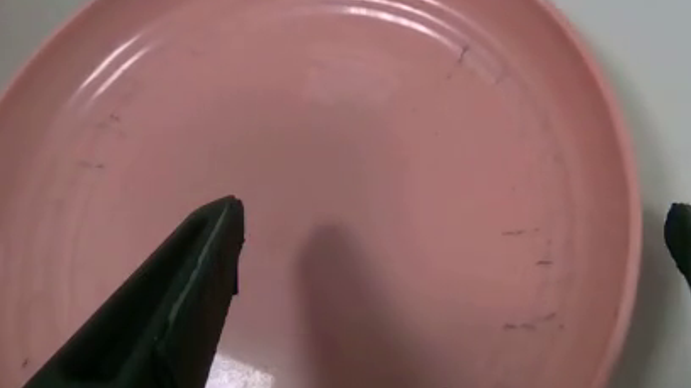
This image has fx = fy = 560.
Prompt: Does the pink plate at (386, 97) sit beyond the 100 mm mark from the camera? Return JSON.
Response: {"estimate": true}

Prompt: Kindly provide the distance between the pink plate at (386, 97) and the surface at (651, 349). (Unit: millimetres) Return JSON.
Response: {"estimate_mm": 101}

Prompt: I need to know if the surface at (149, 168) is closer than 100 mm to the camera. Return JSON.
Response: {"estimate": false}

